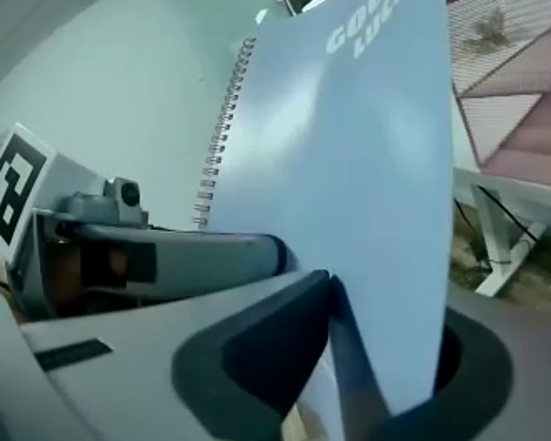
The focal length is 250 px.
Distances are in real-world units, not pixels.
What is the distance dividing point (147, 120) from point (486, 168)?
84.05 inches

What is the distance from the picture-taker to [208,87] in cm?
178.1

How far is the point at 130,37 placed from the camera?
1582 mm

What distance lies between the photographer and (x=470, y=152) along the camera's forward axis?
210 mm

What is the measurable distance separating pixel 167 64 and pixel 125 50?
367mm

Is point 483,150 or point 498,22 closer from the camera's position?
point 483,150

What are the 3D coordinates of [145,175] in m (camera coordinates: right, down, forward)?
(-1.021, -0.304, 1.946)

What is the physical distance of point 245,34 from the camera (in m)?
1.663

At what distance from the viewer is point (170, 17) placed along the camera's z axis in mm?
1563

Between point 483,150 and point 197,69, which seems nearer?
point 483,150

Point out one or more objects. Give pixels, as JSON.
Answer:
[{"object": "notebook", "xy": [355, 165]}]

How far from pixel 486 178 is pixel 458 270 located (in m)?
0.925

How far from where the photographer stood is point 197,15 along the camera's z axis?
5.173 ft

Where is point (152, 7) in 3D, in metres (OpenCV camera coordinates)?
(-1.094, -1.548, 1.518)

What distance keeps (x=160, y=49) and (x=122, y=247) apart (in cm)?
215.8

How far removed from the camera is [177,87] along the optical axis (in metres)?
1.756

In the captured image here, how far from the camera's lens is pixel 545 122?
0.150 m

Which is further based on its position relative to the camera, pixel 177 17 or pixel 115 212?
pixel 177 17
